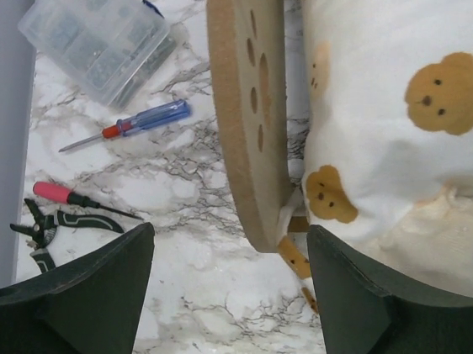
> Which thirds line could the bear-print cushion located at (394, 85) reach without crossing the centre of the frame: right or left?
right
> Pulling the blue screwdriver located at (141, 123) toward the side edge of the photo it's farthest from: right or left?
right
